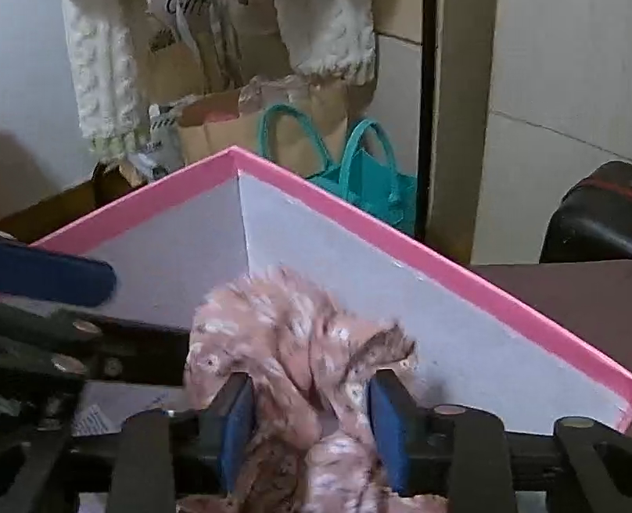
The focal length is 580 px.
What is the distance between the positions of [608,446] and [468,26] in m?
1.070

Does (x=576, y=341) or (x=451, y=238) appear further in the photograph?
(x=451, y=238)

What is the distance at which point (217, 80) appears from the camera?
1.400m

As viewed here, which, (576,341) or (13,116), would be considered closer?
(576,341)

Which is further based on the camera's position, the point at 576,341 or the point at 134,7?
the point at 134,7

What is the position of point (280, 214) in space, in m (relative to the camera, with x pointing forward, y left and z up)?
(0.260, 0.016, 0.019)

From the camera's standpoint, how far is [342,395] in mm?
127

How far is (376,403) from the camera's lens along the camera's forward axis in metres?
0.117

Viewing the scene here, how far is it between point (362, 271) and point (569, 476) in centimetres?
16.1

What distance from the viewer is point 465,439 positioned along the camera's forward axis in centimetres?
8.5

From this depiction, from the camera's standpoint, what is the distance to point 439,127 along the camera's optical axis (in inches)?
43.58

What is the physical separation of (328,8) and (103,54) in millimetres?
420

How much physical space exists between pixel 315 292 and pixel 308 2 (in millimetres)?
985

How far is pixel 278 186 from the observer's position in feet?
0.828

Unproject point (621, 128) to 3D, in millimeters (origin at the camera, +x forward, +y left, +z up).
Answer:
(729, -429, 179)

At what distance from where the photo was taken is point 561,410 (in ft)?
0.584

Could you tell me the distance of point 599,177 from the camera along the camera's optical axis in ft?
2.268

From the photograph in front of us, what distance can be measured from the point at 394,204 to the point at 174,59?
702mm

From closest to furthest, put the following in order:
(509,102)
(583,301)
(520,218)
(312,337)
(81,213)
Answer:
1. (312,337)
2. (583,301)
3. (509,102)
4. (520,218)
5. (81,213)

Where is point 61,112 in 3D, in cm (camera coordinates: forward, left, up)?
(138.5, 65.9, 37.4)

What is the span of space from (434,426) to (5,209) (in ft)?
5.173

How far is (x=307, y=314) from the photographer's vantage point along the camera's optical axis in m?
0.138

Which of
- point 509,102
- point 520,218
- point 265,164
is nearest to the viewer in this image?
point 265,164
